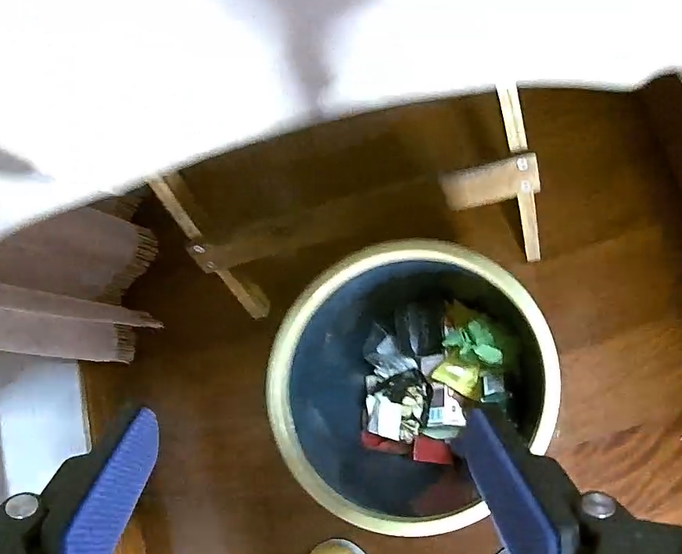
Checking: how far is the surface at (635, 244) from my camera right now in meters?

0.521 m

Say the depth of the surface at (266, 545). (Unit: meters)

0.595 m

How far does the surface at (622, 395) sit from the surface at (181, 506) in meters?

0.641 m

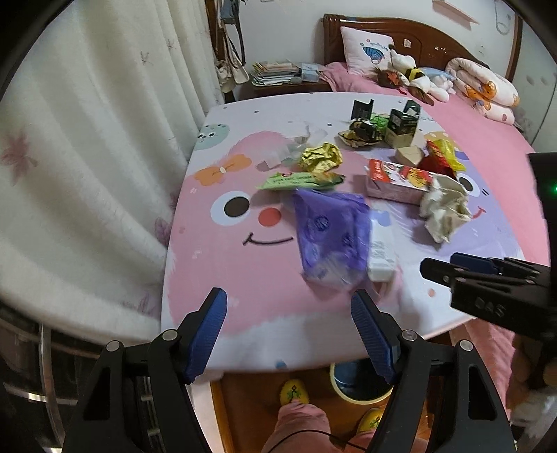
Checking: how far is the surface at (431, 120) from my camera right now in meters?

0.420 m

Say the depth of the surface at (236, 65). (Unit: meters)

0.851 m

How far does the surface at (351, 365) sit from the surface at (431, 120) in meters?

0.836 m

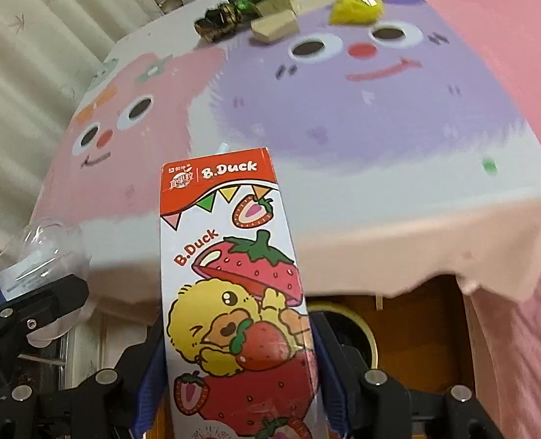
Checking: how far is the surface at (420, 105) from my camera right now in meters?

0.216 m

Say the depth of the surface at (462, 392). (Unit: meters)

0.063 m

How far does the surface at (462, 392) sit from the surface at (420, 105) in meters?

0.222 m

